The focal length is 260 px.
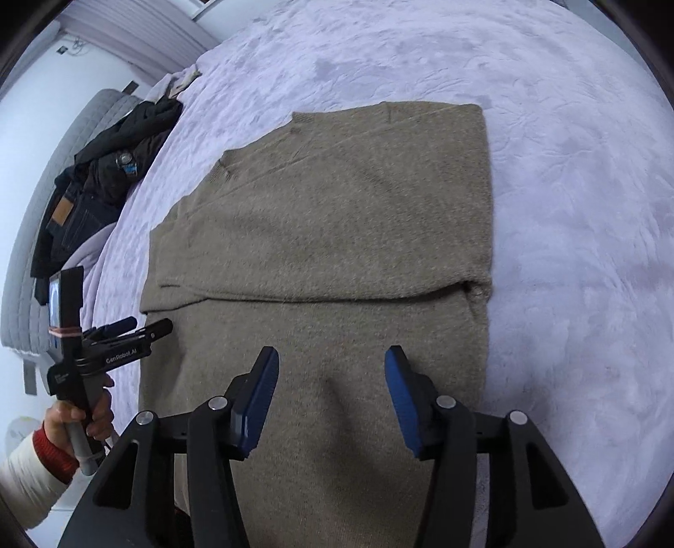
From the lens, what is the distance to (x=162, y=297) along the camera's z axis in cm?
29.9

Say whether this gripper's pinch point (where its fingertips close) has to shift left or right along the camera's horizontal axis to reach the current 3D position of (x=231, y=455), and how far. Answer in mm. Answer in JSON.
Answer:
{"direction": "left", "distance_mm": 32}

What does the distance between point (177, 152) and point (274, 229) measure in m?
0.429

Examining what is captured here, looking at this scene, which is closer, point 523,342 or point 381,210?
point 523,342

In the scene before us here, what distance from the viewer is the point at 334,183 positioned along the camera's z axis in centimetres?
20.4

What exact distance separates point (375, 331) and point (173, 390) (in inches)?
9.57

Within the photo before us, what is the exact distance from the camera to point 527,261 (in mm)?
122

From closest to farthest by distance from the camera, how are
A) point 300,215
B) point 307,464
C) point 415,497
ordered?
point 415,497 → point 307,464 → point 300,215

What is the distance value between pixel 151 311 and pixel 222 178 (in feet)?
0.695

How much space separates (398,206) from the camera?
171mm

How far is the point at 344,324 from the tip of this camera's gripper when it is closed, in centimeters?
4.0

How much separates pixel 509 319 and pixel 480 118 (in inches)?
6.29

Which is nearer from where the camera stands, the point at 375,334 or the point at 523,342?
the point at 523,342

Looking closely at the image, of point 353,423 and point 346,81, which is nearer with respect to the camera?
point 353,423

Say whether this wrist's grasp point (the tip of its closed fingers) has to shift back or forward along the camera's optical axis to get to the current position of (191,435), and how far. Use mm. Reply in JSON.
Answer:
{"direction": "back", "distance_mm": 70}

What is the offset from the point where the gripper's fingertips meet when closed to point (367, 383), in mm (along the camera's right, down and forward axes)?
(21, 21, 19)

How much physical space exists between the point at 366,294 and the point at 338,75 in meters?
0.275

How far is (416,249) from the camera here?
0.157 m

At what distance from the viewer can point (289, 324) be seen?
18.6cm

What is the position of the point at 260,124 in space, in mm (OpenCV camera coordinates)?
(-95, -224, 295)

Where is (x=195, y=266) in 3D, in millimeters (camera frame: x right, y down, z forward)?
(-156, -25, 272)

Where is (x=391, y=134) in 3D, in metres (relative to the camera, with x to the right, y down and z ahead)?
(0.053, -0.130, 0.189)

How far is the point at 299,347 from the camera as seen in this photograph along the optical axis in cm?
17.6

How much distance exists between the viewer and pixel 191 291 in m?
0.264

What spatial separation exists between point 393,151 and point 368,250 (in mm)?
89

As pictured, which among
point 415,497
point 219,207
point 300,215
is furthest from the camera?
point 219,207

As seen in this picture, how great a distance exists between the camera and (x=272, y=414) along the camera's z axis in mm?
171
